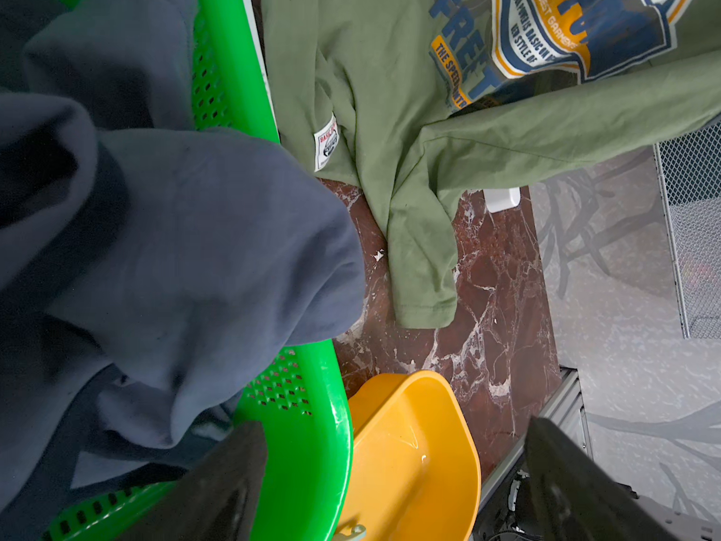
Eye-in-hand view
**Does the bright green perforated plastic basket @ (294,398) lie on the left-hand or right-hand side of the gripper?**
Left.

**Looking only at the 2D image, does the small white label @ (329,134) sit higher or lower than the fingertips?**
Higher.

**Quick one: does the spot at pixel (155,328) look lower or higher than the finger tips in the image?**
Higher.

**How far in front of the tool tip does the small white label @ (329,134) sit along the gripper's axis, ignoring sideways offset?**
0.227 m.

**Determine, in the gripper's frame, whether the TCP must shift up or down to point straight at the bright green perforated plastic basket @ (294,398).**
Down.

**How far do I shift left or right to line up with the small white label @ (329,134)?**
0.057 m left.

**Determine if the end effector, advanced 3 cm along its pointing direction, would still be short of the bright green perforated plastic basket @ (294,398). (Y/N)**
Y.

